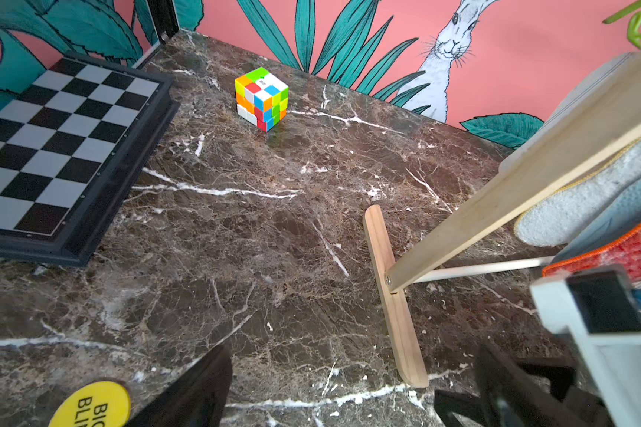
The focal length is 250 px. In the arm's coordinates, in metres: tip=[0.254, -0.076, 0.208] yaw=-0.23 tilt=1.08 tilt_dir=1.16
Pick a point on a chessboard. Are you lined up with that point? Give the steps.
Chessboard: pixel (65, 127)
Spot straight below the gripper: (288, 378)
Error right in the picture ≈ -0.274 m
Error up in the picture ≈ 0.217 m
Picture right, in the arm's axes = (cos(yaw), sin(yaw)) = (cos(-0.23), sin(-0.23)) = (0.974, -0.228)
Picture up, in the arm's axes = (-sin(yaw), cos(yaw)) = (0.228, 0.974)
Move = error right × picture right + error up × picture up = -0.274 × (0.974, -0.228) + 0.217 × (0.228, 0.974) = (-0.217, 0.274) m
Goal = tip + move = (0.254, -0.076) + (-0.217, 0.274) = (0.037, 0.198) m
Distance to move = √((-0.217)² + 0.274²) = 0.350 m
Lined up (within 0.02 m)? 0.350 ≥ 0.02, so no
